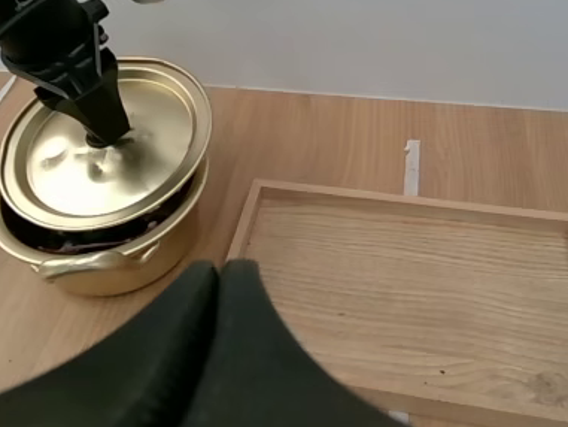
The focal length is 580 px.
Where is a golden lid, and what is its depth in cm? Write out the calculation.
Location: (66, 184)
Opposite edges: (5, 198), (208, 100)
Size in the image = √((208 − 5)² + (198 − 100)²) = 225 px
Physical size ≈ 16.7 cm
Distance = focal length × physical size ÷ size in the image = 580 × 16.7 ÷ 225 = 43.0 cm
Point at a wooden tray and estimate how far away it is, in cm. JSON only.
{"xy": [453, 311], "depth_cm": 40.2}
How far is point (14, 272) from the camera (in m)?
0.46
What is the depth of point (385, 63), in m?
0.56
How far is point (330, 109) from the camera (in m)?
0.59
